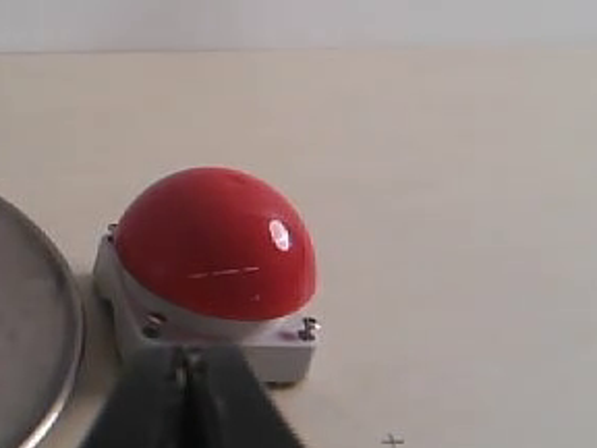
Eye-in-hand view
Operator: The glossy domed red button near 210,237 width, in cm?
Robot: 8.8 centimeters
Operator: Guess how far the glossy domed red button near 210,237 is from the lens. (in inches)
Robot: 17.3 inches
